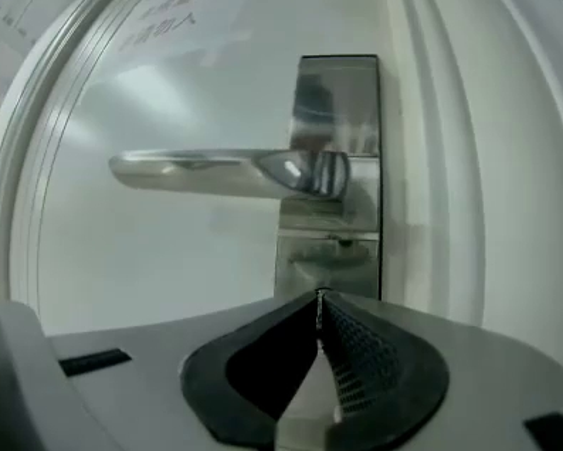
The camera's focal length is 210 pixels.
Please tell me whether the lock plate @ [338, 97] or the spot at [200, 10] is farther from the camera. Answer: the spot at [200, 10]
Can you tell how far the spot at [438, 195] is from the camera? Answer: 9.2 cm
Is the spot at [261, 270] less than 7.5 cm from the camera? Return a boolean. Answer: false
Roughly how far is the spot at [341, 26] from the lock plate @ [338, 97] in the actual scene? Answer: 9.6 cm
